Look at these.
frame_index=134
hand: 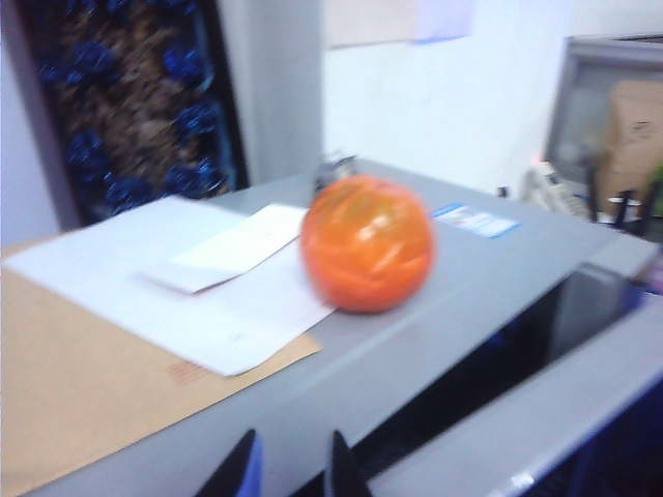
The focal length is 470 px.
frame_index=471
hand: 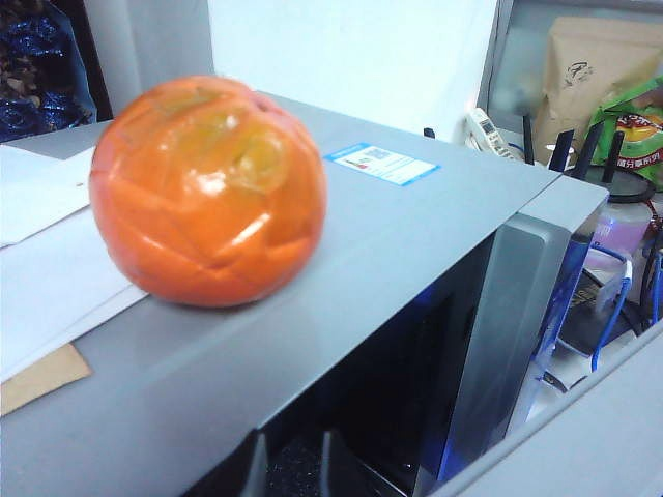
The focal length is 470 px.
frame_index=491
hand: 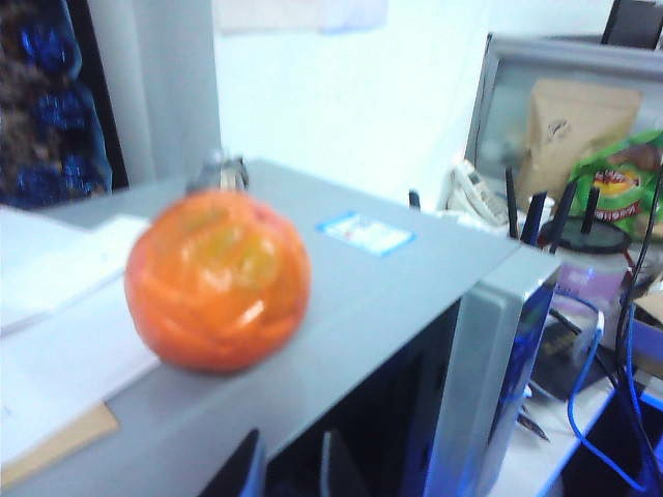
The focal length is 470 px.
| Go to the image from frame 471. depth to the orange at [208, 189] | 5 inches |
